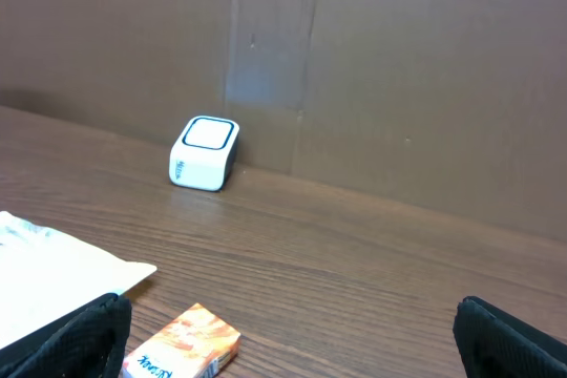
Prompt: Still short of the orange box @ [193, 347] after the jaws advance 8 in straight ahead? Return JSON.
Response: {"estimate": false}

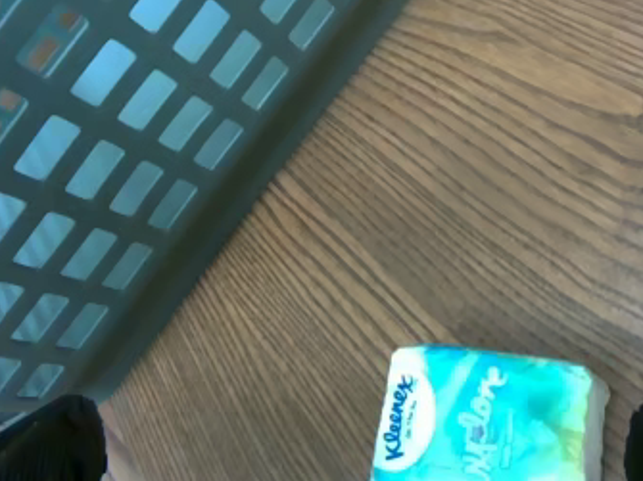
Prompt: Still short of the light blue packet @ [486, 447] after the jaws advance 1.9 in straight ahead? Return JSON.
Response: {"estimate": true}

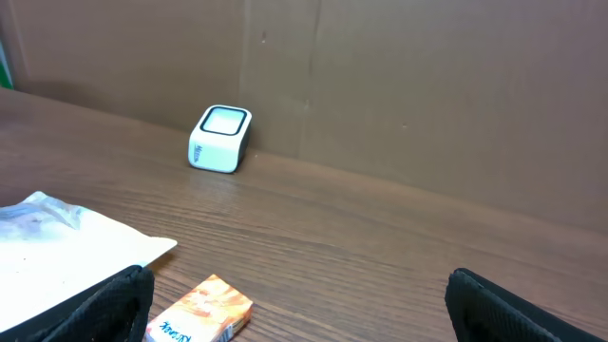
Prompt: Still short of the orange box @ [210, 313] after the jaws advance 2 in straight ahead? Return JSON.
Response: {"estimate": true}

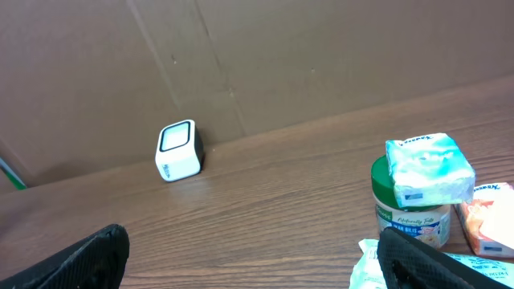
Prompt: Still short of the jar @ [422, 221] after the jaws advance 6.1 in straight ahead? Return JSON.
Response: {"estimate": false}

